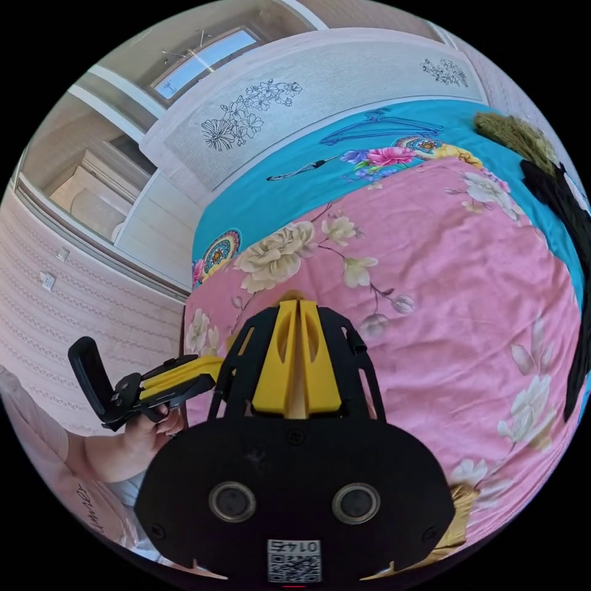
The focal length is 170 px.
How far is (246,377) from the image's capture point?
0.224 ft

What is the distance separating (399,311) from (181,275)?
1405mm

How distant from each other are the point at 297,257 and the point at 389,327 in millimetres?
178

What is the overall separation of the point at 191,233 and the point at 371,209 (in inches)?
39.93

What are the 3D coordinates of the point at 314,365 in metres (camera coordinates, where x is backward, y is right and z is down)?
(-0.073, 0.008, 0.028)

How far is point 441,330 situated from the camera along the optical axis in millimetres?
138

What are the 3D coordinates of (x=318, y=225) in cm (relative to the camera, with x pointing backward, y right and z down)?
(-28.7, 3.8, -13.6)

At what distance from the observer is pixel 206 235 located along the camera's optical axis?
518 mm

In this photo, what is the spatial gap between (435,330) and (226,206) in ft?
2.112

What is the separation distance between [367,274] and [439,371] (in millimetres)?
139

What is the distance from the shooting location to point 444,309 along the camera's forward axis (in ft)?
0.468

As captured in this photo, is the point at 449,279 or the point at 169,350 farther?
the point at 169,350

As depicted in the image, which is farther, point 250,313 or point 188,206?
point 188,206

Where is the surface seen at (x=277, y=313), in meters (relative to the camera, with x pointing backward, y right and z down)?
(-0.105, -0.012, 0.007)

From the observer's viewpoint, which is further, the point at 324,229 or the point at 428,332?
the point at 324,229

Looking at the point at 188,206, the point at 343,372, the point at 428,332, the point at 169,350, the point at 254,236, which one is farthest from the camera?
the point at 169,350

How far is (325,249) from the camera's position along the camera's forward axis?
25.6 cm

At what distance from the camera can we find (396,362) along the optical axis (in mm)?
152

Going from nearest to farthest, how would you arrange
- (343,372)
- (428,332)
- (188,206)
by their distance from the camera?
(343,372), (428,332), (188,206)

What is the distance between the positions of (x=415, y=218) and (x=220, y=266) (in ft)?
1.324

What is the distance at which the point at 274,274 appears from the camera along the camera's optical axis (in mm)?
281

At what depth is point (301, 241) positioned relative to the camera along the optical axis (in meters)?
0.290

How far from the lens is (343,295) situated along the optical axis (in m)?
0.212
